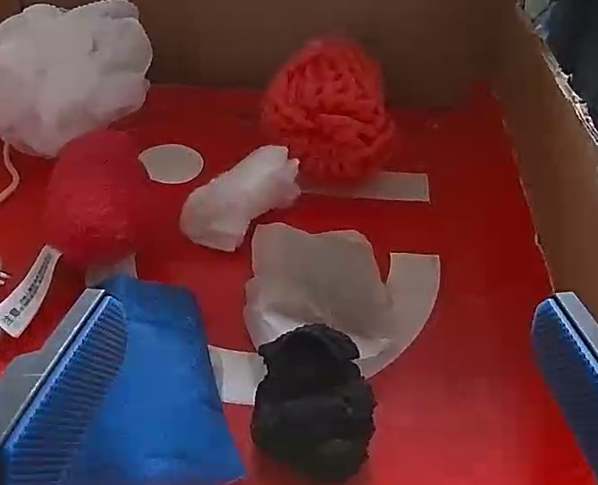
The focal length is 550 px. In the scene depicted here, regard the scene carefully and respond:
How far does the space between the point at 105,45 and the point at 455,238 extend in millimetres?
182

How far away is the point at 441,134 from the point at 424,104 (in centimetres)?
2.8

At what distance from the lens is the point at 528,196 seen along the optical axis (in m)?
0.204

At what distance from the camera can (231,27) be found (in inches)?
11.34

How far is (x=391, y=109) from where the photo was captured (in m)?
0.305

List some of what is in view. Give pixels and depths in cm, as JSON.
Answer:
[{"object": "white tissue", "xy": [319, 286], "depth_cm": 19.1}, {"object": "black scrunchie", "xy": [310, 403], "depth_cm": 14.2}, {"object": "blue cloth", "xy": [155, 395], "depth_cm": 15.0}, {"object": "orange yarn ball", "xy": [332, 109], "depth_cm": 22.8}]

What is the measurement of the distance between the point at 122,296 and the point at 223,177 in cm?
6.9

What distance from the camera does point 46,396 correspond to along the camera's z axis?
0.266ft

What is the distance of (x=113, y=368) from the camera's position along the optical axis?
0.359 ft

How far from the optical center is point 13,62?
0.218 m

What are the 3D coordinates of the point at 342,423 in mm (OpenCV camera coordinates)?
(11, 48, 140)

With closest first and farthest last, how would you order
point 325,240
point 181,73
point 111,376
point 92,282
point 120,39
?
point 111,376
point 92,282
point 325,240
point 120,39
point 181,73

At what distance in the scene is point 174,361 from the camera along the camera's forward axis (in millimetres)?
161

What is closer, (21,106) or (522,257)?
(522,257)

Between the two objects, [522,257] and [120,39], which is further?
[120,39]

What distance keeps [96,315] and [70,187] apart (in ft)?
0.349

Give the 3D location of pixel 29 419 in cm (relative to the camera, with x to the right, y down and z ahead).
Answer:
(-4.1, 2.9, 7.5)

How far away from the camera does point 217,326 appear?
7.69 inches
